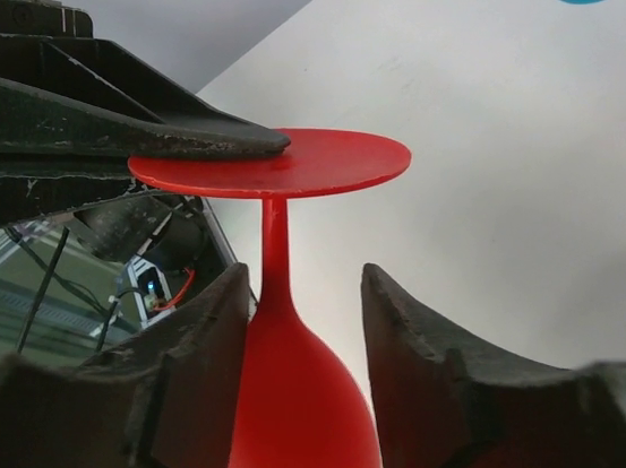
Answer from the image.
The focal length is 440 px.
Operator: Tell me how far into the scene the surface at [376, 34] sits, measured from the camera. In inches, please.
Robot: 21.0
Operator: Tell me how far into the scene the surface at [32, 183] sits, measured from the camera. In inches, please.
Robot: 4.3
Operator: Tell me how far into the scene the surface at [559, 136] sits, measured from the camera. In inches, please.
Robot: 15.1
